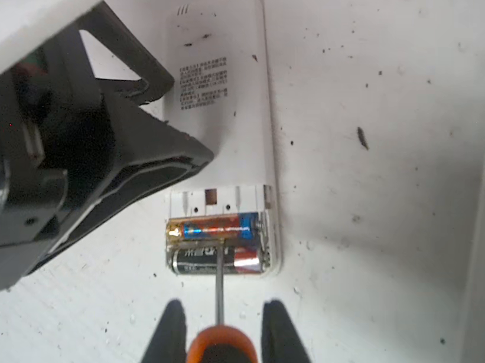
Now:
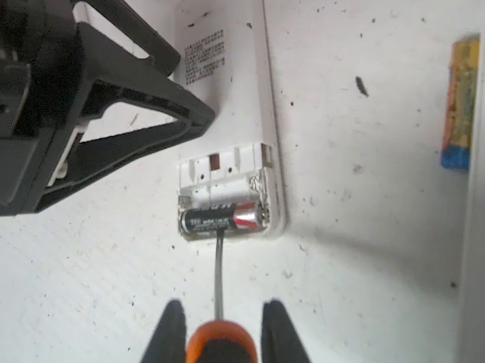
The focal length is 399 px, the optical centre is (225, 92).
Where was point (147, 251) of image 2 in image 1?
[125, 276]
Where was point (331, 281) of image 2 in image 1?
[324, 327]
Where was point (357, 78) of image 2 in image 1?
[359, 129]
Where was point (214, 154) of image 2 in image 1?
[211, 189]
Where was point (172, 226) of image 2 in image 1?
[156, 256]
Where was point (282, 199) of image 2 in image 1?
[278, 241]
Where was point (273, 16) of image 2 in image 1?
[275, 48]
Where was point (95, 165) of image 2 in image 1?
moved
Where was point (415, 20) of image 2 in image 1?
[421, 80]
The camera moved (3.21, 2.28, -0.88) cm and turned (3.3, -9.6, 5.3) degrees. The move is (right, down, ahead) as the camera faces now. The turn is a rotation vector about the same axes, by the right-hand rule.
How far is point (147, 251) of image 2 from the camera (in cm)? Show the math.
Same point in image 1: (125, 276)
Lens distortion: small, but non-square pixels can throw off triangulation
Depth by eye ≈ 20.5 cm
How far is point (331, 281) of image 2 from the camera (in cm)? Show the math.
Same point in image 1: (324, 327)
Lens distortion: small, but non-square pixels can throw off triangulation
Depth by eye ≈ 15.0 cm
